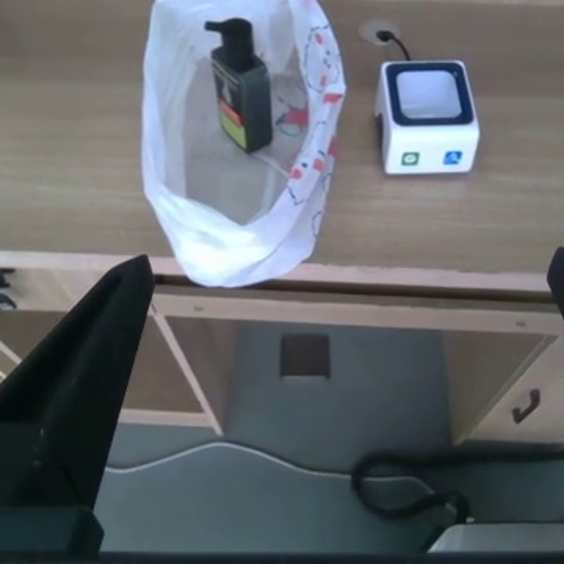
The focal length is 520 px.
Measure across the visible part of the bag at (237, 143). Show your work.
Real span ≈ 17.6 cm
Endpoints: (143, 143), (334, 143)
Span in pixels = 334 - 143 = 191 px
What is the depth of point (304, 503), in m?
1.042
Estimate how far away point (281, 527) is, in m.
1.019
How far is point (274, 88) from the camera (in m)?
0.617
